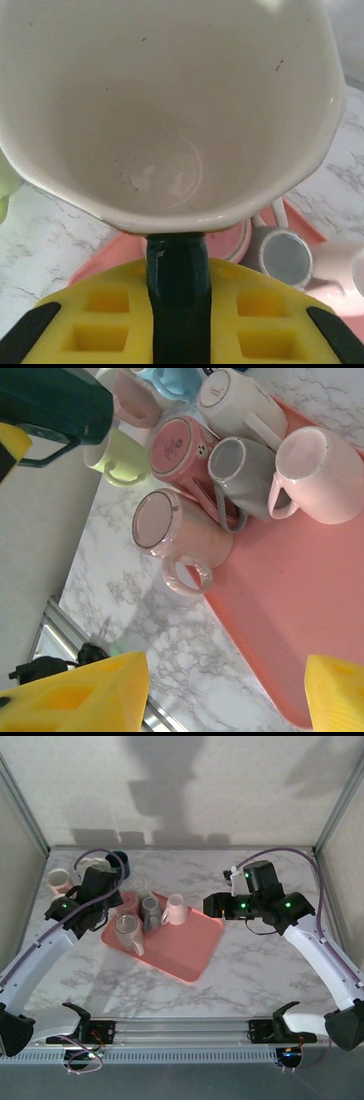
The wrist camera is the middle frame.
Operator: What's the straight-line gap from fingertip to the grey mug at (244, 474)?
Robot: About 25.2 cm.
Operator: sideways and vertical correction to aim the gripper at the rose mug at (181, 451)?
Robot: 5.6 cm left and 3.3 cm up.
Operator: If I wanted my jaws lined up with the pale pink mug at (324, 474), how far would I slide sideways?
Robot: 8.5 cm right.
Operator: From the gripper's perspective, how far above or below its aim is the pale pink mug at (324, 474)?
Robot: 2.5 cm up.
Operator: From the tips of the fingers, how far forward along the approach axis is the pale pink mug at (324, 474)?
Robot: About 19.9 cm.
